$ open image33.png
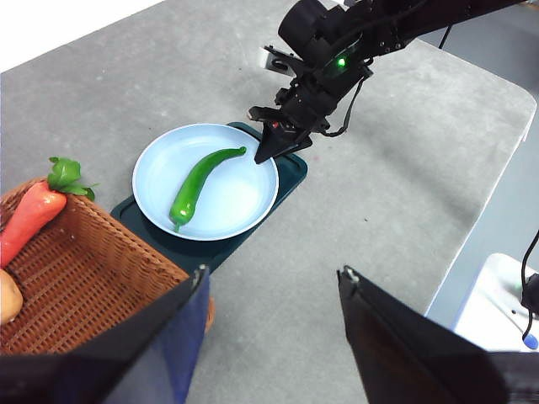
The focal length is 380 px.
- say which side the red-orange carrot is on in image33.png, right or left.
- Left.
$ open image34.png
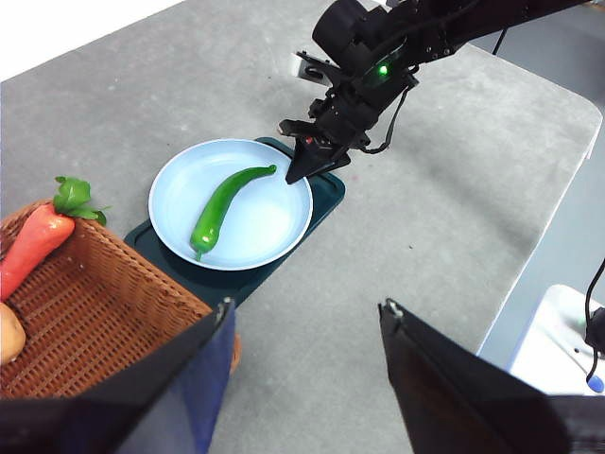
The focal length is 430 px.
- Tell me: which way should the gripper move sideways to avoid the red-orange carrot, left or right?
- Right.
